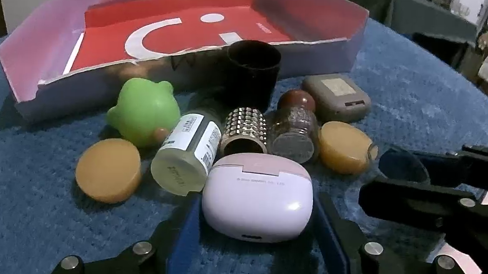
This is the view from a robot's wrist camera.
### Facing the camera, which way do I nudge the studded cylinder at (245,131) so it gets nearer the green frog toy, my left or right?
right

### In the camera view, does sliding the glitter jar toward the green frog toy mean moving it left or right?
left

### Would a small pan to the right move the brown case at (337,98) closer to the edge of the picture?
no

